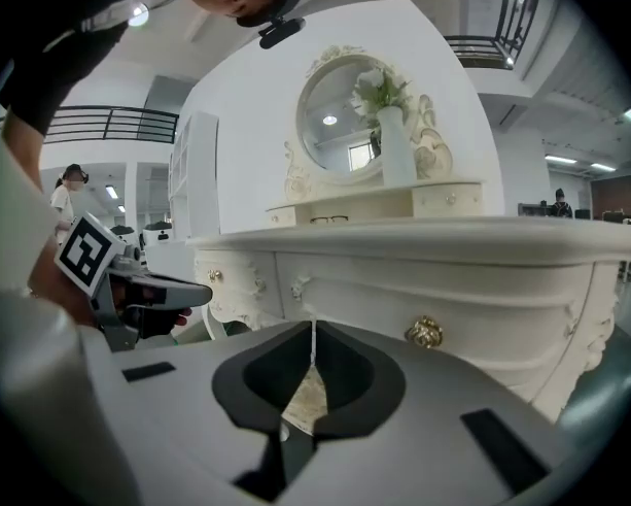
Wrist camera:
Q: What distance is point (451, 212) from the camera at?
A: about 27.9 centimeters
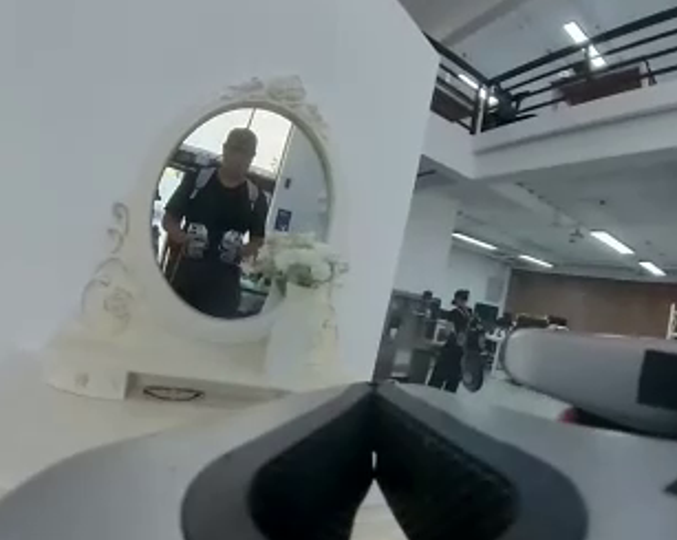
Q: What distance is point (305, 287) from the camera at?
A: about 78.5 centimeters
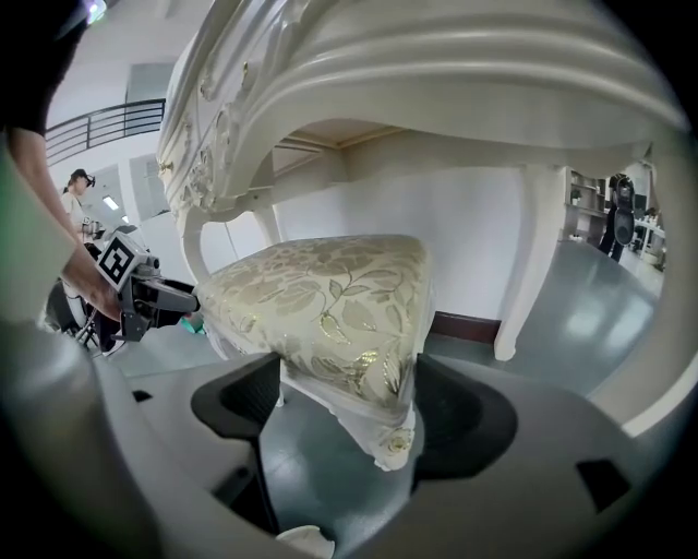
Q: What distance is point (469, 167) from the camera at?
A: about 28.5 centimeters
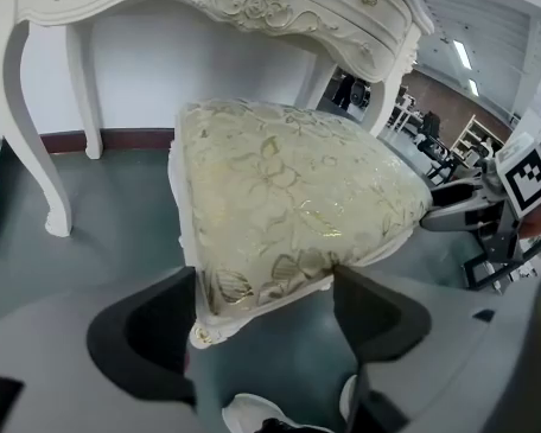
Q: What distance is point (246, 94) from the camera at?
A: about 64.4 centimeters
